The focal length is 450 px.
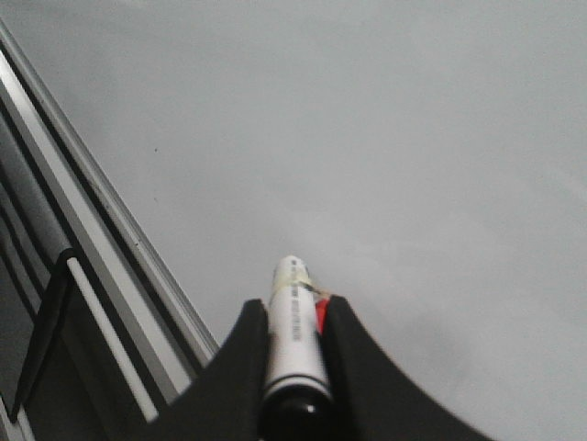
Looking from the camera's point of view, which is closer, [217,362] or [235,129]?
[217,362]

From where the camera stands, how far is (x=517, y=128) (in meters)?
0.179

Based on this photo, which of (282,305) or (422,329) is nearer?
(282,305)

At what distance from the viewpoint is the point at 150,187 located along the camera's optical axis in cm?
34.3

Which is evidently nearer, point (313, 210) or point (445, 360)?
point (445, 360)

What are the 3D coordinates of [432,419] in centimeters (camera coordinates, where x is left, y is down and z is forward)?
(-2.0, 3.0, 6.6)

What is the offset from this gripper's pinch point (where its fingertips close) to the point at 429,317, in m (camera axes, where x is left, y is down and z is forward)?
(-0.059, 0.016, 0.084)

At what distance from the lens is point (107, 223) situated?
15.57 inches

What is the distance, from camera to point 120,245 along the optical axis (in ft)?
1.235

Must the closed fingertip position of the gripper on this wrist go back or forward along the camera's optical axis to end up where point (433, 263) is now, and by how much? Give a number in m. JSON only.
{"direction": "forward", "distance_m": 0.083}

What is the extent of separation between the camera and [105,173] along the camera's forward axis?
0.388 metres

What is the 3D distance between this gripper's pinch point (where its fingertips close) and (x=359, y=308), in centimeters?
11.3

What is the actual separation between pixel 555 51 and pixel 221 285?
21.9 cm

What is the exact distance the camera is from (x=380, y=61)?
0.216 metres

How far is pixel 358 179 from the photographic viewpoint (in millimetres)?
224

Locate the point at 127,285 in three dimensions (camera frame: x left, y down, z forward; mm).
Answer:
(139, 61, 370)

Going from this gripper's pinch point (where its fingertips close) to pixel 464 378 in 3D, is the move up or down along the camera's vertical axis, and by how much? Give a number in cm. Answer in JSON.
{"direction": "down", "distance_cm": 3.9}

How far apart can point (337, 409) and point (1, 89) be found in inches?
23.83

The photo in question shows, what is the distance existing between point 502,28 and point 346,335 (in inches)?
5.99

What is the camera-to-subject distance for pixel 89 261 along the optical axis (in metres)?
0.421

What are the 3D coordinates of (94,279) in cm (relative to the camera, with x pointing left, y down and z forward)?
(18.6, 6.3, 41.4)

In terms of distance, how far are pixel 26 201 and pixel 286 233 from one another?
0.381 meters

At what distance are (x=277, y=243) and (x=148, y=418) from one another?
20.0 centimetres

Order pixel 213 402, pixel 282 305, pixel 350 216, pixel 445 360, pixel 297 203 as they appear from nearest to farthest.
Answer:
pixel 213 402
pixel 282 305
pixel 445 360
pixel 350 216
pixel 297 203

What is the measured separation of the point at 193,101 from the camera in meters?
0.308

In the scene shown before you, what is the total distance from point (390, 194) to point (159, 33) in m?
0.226

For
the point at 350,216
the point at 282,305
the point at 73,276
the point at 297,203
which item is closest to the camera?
the point at 282,305
